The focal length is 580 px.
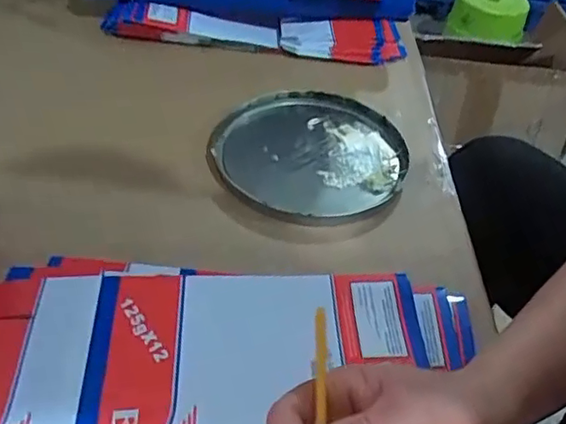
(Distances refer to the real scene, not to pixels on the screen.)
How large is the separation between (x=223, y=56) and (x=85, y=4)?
0.15 meters

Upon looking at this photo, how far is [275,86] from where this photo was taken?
0.67 meters

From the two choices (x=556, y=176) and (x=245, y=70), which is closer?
(x=556, y=176)

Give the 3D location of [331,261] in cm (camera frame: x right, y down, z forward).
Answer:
(3.7, 3.8, 43.7)

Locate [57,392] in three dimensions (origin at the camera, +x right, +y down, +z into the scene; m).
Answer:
(-0.126, 0.102, 0.330)

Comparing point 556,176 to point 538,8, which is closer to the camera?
point 556,176

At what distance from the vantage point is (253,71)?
64.6 centimetres

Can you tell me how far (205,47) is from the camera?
0.63 m

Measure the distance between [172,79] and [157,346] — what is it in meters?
0.39

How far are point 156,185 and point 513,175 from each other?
1.082 feet

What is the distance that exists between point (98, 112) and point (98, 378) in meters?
0.43

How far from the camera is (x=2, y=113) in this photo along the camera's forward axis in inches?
26.45

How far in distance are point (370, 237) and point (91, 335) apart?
216 millimetres

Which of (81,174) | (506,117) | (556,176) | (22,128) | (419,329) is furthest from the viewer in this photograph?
(506,117)

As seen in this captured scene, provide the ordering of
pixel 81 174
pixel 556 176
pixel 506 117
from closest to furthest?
pixel 81 174 < pixel 556 176 < pixel 506 117

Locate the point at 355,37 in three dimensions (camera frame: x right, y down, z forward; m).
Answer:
(0.080, -0.191, 0.630)

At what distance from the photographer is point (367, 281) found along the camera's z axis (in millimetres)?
393

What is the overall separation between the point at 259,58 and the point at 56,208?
0.29 meters

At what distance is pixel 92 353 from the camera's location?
1.144 ft

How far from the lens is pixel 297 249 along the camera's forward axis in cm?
43.8

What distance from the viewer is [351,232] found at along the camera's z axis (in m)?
0.45

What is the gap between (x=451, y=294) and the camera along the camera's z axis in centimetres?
40.7

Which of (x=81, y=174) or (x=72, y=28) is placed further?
(x=72, y=28)
